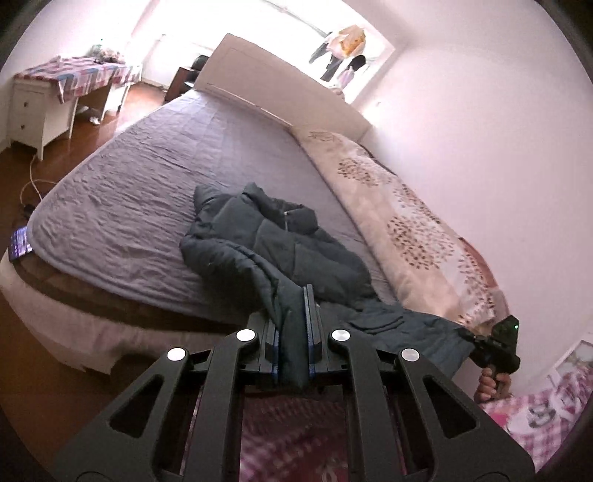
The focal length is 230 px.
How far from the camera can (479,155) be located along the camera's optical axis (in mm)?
1118

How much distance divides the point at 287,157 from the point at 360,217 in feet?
1.853

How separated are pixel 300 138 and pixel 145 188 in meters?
1.652

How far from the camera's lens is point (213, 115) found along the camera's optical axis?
1152mm

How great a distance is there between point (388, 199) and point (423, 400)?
1309mm

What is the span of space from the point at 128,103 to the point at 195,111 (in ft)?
5.743

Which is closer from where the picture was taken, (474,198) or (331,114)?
(474,198)

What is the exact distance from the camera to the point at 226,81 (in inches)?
62.96

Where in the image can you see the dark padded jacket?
(282, 241)

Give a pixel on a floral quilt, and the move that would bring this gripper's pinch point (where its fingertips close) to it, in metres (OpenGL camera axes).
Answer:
(404,223), offset (0.579, 0.110, -0.951)

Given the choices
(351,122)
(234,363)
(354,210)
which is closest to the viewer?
(234,363)

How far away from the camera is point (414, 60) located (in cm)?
175.0

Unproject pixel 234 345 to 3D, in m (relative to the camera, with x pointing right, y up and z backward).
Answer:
(-0.021, -0.039, -0.072)

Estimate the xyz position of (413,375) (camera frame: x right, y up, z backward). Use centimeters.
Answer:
(3.8, -4.3, -5.4)

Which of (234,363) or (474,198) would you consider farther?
(474,198)

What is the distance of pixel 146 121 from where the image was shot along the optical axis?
2.194ft

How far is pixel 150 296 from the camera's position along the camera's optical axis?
28.2cm

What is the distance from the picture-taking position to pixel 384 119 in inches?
81.32

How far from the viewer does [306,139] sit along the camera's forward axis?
1.794 metres
